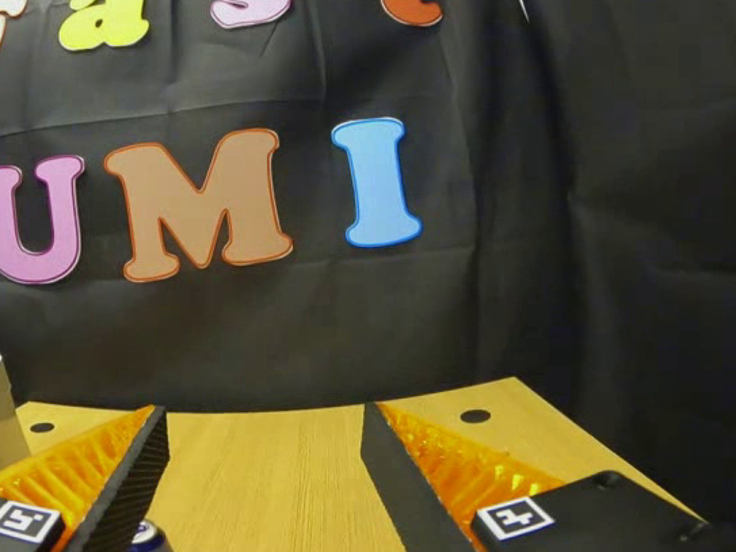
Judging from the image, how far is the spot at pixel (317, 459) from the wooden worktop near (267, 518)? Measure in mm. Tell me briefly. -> Roughly 179 mm.
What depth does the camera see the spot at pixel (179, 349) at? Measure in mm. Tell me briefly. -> 856 mm from the camera.
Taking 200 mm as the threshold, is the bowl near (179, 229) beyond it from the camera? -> I can't find the bowl in this picture.
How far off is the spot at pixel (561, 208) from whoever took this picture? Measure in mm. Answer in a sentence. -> It's about 1077 mm away.
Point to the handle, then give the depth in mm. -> I can't spot any handle.
